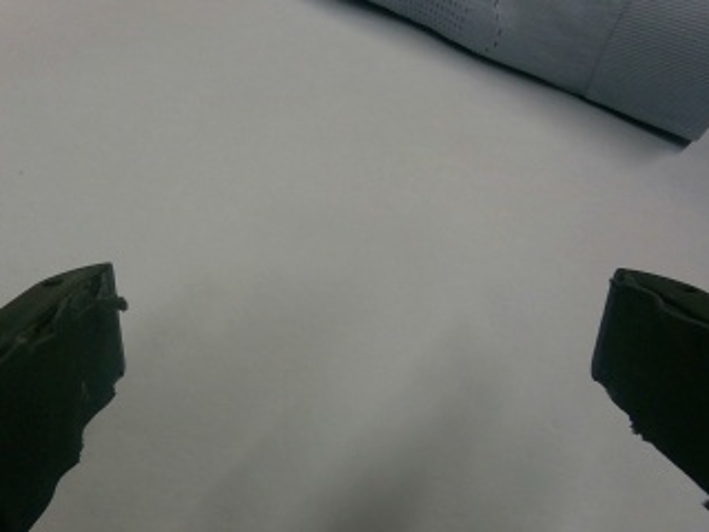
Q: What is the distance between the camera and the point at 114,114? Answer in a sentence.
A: The scene depth at the point at 114,114 is 20.6cm.
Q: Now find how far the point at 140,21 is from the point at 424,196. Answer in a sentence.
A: Measured point to point, the point at 424,196 and the point at 140,21 are 18.7cm apart.
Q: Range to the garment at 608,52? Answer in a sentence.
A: The estimated depth of the garment at 608,52 from the camera is 23.5cm.
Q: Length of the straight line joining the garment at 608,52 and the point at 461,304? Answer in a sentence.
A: The actual distance between the garment at 608,52 and the point at 461,304 is close to 15.4cm.
